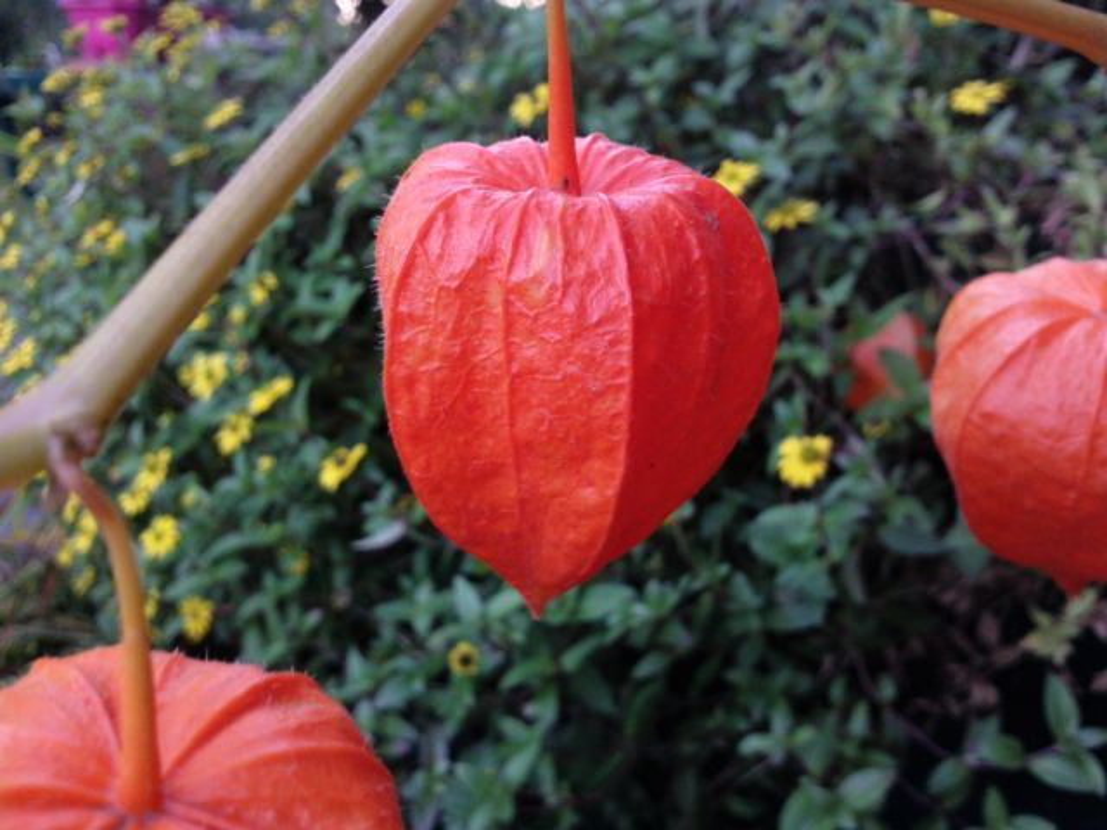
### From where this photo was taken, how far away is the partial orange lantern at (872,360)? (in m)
Roughly 0.416 m

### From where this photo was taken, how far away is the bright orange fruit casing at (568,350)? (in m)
Roughly 0.194 m

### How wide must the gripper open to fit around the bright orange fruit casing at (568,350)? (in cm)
Roughly 4.3 cm

